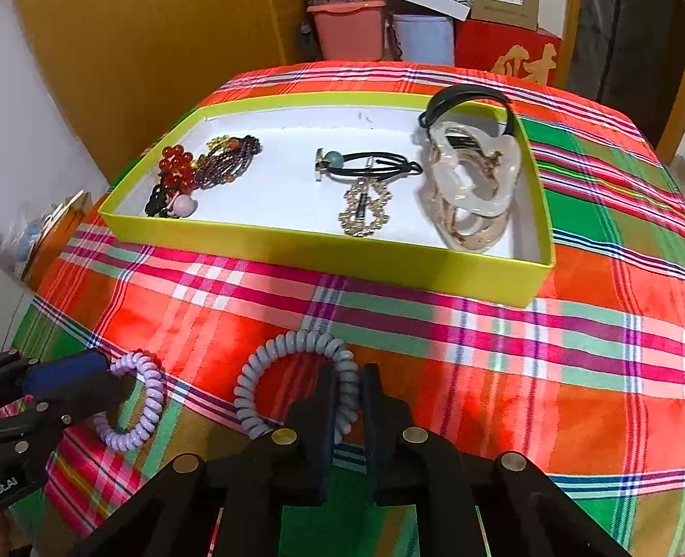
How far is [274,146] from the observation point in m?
0.238

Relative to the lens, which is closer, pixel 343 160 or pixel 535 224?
pixel 535 224

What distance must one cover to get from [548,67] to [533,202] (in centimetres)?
114.9

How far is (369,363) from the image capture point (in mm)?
122

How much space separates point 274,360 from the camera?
5.32 inches

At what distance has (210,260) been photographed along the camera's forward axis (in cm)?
17.7

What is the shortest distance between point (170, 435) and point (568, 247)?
0.766 feet

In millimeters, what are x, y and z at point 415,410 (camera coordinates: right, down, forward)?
(29, 52, 116)

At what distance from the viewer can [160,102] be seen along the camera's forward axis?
693mm

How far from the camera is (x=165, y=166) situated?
0.208 metres

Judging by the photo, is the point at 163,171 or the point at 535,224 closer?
the point at 535,224

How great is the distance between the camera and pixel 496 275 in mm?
122

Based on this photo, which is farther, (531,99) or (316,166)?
(531,99)

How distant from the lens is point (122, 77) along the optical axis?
1.973ft

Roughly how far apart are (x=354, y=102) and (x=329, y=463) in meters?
0.242

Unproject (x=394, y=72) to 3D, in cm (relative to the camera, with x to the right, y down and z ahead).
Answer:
(5.9, -24.2, 31.4)

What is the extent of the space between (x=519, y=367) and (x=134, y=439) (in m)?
0.181
